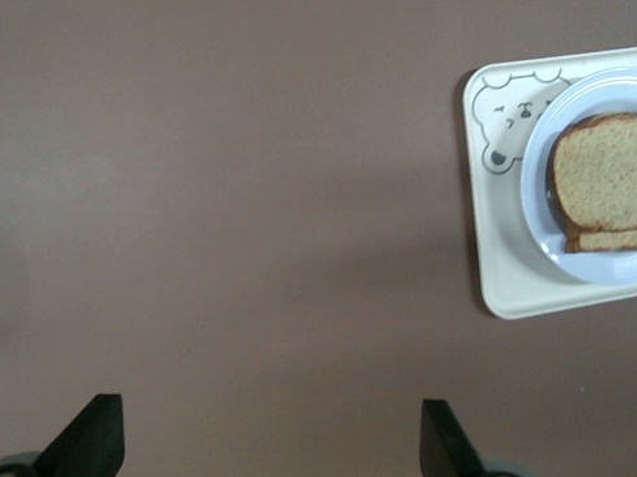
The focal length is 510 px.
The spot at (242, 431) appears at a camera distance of 21 inches.
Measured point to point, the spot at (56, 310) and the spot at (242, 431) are 9 inches apart.
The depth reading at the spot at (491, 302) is 22 inches.
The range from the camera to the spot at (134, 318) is 20 inches.
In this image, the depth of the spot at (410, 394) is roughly 22 inches.
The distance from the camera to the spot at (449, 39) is 20 inches.
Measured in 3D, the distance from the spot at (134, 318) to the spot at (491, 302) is 15 inches.
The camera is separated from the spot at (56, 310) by 19 inches.
